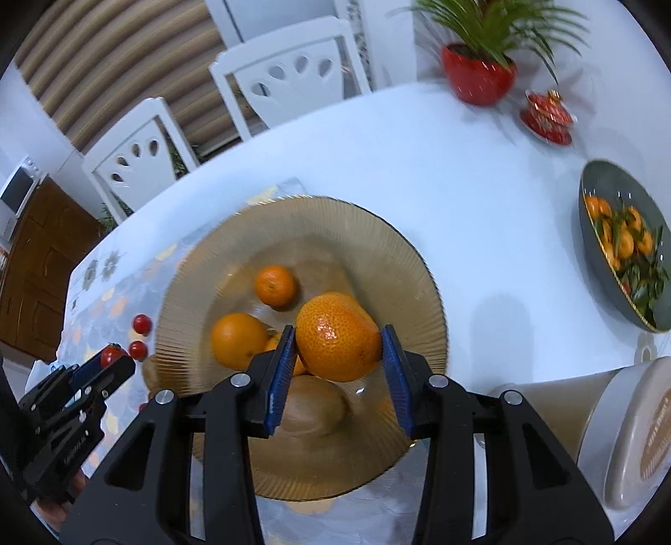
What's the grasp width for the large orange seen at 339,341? 3.6 centimeters
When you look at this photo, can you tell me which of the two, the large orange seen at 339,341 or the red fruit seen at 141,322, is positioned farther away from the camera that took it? The red fruit is deeper.
